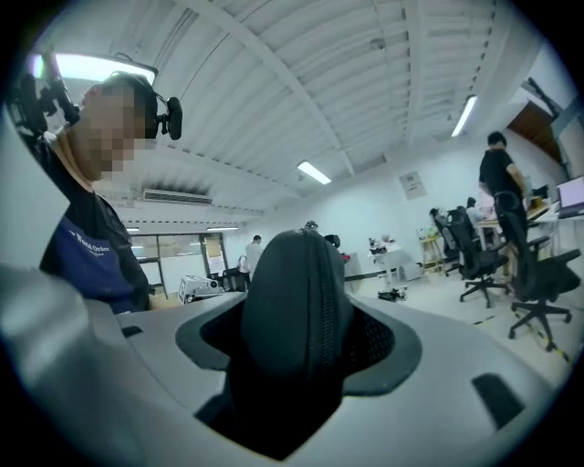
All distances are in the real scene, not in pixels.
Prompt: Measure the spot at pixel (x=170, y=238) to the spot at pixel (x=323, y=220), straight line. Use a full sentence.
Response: The straight-line distance between the spot at pixel (x=170, y=238) and the spot at pixel (x=323, y=220) is 17.6 feet.

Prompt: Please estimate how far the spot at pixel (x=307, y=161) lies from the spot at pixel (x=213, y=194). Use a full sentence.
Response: The 3D distance between the spot at pixel (x=307, y=161) and the spot at pixel (x=213, y=194) comes to 8.1 feet.

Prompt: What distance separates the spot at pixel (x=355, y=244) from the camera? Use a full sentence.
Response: The camera sees the spot at pixel (x=355, y=244) at a depth of 11.1 feet.

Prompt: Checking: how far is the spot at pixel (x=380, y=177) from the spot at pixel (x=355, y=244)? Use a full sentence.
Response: The estimated distance from the spot at pixel (x=355, y=244) to the spot at pixel (x=380, y=177) is 6.0 feet.

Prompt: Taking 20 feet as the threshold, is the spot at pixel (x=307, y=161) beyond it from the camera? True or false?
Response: False.

